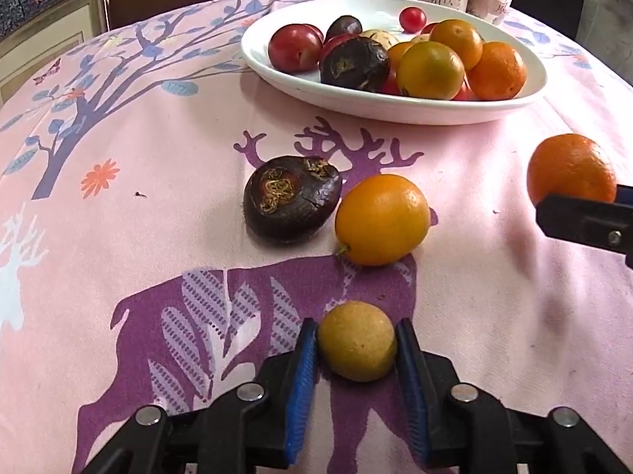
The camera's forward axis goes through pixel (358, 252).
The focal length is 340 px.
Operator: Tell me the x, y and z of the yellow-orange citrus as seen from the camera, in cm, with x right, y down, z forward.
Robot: (1.0, -1.0, 12.5)
